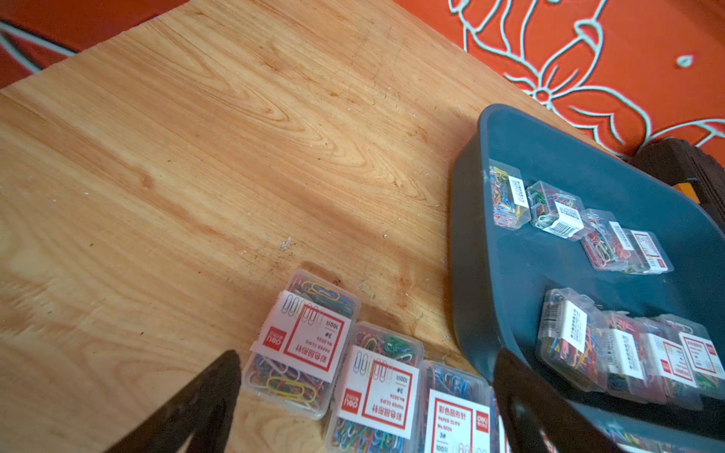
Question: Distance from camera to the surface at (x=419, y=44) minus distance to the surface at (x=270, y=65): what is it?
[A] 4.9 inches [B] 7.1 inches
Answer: A

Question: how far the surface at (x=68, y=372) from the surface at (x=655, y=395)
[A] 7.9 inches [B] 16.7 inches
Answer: B

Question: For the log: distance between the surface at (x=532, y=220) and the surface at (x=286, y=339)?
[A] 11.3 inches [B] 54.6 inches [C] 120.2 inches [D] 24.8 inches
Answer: A

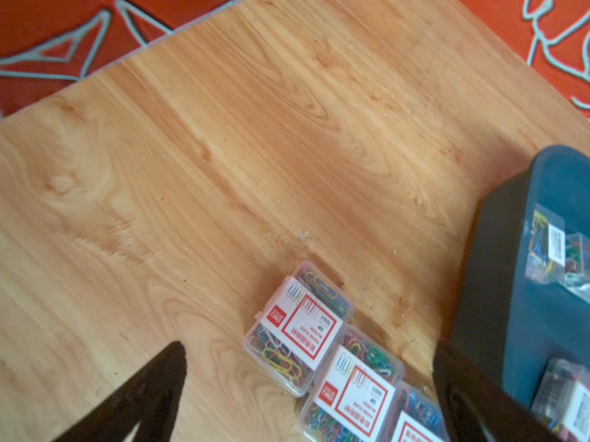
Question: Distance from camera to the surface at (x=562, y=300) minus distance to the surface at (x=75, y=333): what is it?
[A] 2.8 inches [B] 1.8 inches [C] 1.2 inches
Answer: A

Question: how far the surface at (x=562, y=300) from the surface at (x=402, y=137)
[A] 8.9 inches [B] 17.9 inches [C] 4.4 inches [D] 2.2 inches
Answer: A

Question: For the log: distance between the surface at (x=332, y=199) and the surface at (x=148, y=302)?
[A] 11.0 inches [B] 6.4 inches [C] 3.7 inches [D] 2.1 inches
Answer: B

